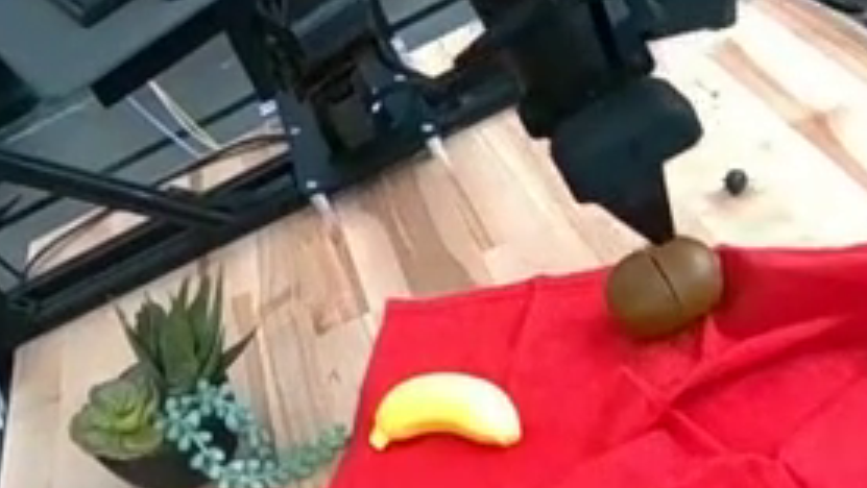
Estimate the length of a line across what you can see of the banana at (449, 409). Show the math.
Real span: about 8.4 cm
Edge pixels: (376, 412), (514, 408)
Apparent span = sqrt((514 - 376)^2 + (412 - 408)^2) = 138 px
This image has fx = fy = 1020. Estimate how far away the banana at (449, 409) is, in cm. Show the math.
Distance = focal length * real span / apparent span = 1020 * 8.4 / 138 = 62.1 cm
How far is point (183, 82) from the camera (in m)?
2.829
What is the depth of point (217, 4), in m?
1.181
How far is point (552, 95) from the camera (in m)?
0.490
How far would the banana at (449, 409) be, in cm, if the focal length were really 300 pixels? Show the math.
Distance = focal length * real span / apparent span = 300 * 8.4 / 138 = 18.3 cm
